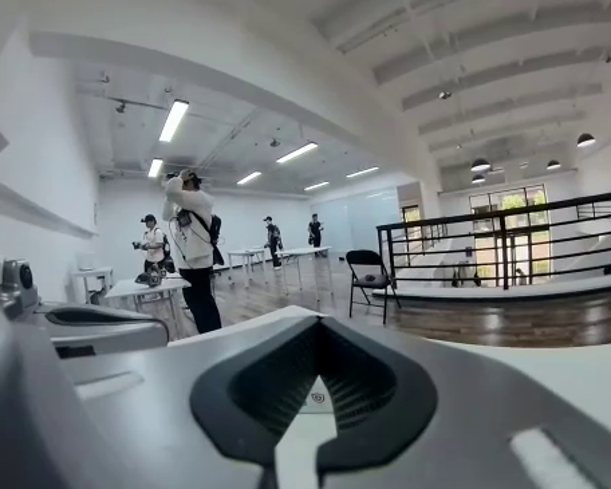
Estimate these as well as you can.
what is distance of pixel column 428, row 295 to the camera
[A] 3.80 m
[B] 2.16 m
B
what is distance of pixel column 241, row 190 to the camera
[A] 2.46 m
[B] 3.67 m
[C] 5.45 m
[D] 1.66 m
C
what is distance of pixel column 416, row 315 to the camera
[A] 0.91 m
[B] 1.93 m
B
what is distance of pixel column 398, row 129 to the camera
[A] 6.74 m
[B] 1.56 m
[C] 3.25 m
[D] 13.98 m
C
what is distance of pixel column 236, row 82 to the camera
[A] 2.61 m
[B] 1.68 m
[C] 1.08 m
C
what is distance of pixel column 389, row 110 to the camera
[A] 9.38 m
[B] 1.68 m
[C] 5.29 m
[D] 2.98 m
D
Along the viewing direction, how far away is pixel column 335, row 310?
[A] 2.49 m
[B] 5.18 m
A
